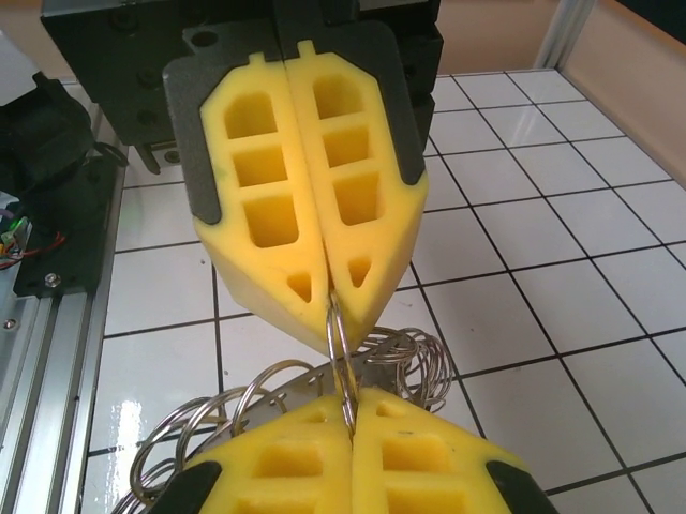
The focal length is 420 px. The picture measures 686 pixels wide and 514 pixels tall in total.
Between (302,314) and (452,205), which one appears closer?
(302,314)

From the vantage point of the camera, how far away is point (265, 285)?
0.086 metres

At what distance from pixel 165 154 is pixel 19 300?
35.5cm

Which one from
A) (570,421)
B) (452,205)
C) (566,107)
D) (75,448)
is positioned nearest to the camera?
(75,448)

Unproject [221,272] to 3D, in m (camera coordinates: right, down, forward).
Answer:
(-0.028, 0.003, 0.097)

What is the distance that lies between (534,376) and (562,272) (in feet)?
0.444

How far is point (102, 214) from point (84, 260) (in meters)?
0.063

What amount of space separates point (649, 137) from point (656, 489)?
0.526m

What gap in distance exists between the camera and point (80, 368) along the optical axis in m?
0.354

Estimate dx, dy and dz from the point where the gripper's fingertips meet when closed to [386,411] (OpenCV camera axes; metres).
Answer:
(0.006, -0.005, -0.011)

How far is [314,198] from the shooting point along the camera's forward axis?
8.9cm

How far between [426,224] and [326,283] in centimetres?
41.2

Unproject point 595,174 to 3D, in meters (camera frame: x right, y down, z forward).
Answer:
(0.338, -0.117, 0.561)

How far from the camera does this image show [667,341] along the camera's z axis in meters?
0.402

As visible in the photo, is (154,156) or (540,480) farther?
(540,480)

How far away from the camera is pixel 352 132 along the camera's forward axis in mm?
92

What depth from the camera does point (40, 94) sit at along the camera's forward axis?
34.4 centimetres

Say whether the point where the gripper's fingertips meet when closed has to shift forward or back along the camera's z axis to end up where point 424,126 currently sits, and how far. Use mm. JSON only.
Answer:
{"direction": "forward", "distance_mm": 56}

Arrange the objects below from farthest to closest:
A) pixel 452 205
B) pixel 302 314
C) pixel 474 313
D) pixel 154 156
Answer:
pixel 452 205, pixel 474 313, pixel 154 156, pixel 302 314

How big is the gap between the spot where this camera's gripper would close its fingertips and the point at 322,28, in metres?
0.088

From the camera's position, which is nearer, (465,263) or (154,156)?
(154,156)

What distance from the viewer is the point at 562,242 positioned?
477 mm

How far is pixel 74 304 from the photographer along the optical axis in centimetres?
39.2

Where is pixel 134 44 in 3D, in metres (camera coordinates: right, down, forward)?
(-0.051, -0.053, 0.103)

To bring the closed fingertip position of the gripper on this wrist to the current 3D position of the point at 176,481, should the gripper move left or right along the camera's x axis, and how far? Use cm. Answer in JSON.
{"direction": "left", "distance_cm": 2.6}

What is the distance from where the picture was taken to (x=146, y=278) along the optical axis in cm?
41.4
